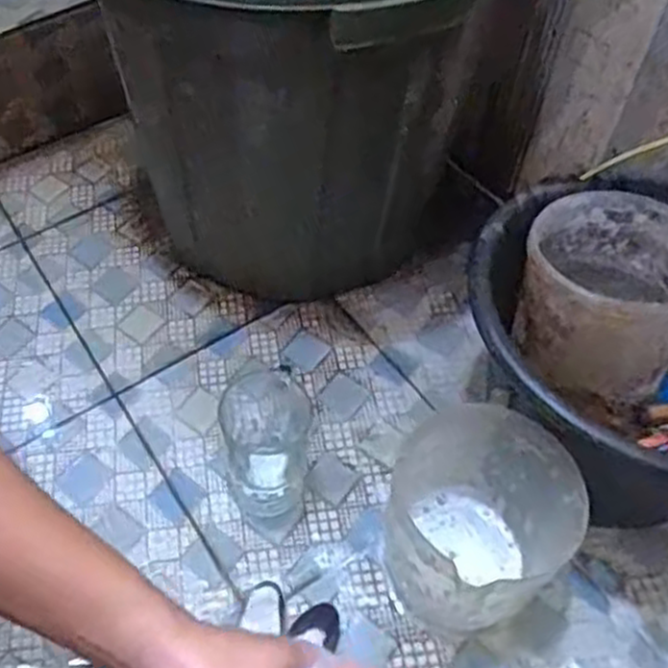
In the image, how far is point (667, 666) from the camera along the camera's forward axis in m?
0.644

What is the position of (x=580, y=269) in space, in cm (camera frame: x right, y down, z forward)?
(21.8, -6.1, 72.3)

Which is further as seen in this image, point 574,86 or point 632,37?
point 574,86

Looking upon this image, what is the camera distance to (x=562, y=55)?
28.76 inches

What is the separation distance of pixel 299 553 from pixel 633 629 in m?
0.263

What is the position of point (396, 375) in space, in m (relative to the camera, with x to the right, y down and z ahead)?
(0.058, 0.038, 0.772)

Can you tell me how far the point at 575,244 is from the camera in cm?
70.1

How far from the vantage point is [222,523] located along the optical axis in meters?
0.677

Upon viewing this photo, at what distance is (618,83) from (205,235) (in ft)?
1.322

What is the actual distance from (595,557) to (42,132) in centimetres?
75.5

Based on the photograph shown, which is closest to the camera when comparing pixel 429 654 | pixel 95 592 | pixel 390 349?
pixel 95 592

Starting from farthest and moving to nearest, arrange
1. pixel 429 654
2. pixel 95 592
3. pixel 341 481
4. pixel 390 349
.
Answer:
1. pixel 390 349
2. pixel 341 481
3. pixel 429 654
4. pixel 95 592

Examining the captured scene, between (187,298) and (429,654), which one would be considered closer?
(429,654)

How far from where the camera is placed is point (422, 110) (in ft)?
2.056

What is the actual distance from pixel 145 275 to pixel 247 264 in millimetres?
129

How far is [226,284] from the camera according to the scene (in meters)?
0.801

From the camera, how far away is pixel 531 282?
636mm

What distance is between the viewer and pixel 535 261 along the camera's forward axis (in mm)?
627

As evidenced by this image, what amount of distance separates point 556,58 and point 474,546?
0.455 meters

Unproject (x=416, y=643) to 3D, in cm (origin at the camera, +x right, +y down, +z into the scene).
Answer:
(6.0, 23.7, 63.4)

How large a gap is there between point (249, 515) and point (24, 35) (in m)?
0.582

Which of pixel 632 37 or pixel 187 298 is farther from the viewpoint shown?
pixel 187 298

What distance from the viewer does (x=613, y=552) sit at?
0.694m
